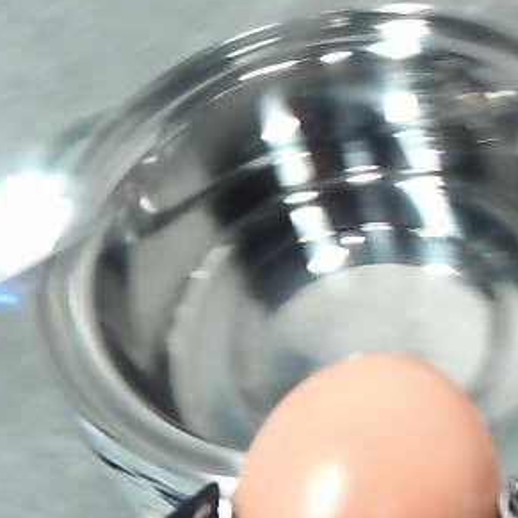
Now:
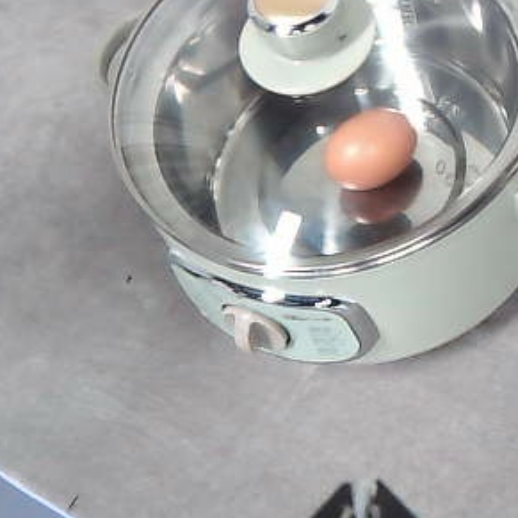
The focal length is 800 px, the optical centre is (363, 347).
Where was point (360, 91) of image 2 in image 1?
[371, 227]
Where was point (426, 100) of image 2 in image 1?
[455, 240]
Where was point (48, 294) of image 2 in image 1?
out of view
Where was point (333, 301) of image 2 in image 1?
out of view
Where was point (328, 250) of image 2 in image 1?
hidden
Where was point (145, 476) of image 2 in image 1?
out of view
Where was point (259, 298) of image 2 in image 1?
hidden
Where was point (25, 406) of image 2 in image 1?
out of view
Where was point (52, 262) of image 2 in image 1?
out of view
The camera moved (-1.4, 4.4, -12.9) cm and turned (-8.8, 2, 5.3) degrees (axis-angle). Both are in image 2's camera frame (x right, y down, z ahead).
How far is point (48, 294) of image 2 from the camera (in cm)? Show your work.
In image 1: out of view, so can't triangulate
Depth ~ 57.7 cm
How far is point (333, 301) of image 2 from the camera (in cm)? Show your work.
In image 1: out of view, so can't triangulate
Depth ~ 40.2 cm
